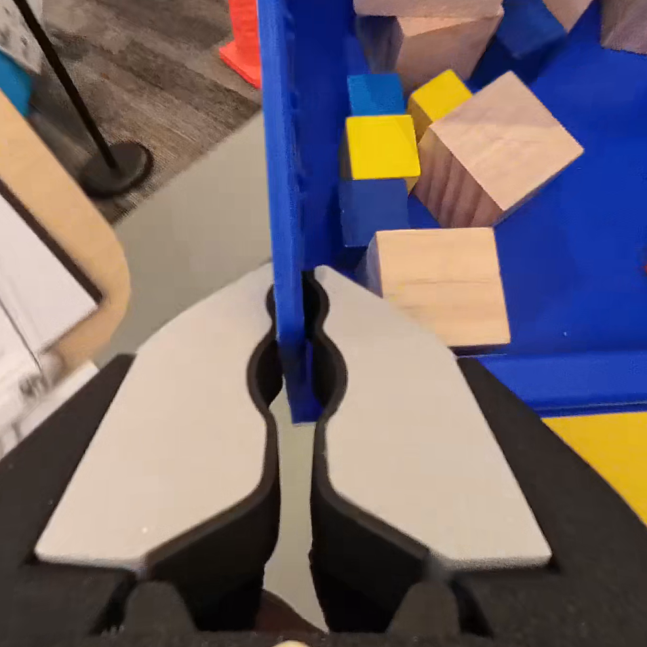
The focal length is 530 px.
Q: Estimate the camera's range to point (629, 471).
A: Approximately 303 mm.
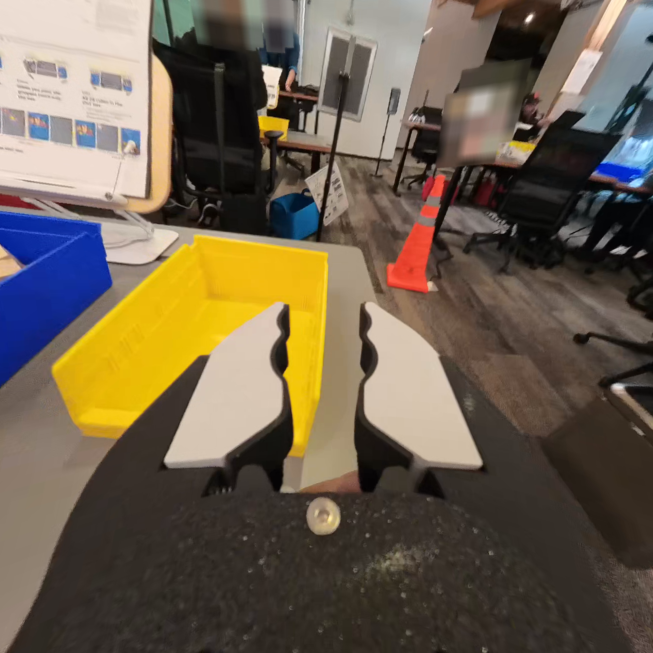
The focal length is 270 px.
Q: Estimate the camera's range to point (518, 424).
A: Approximately 1197 mm.
